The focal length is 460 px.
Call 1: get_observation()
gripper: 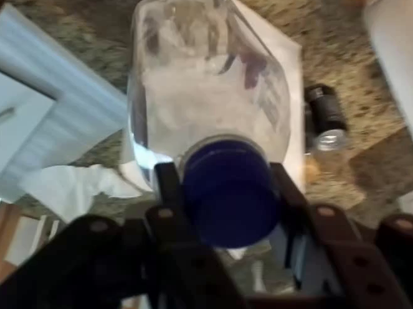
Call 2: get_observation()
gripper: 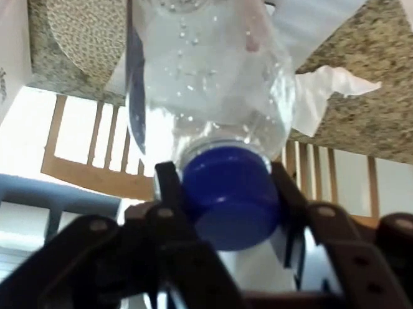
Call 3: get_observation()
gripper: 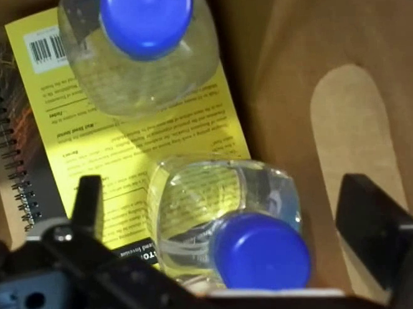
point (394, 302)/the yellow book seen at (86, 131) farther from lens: the yellow book seen at (86, 131)
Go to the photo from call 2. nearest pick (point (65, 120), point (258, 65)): point (258, 65)
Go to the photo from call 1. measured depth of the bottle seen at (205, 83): 190 mm
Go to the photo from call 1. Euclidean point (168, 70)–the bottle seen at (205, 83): 18 mm
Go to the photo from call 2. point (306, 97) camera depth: 916 mm
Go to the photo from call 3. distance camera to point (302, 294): 105 mm
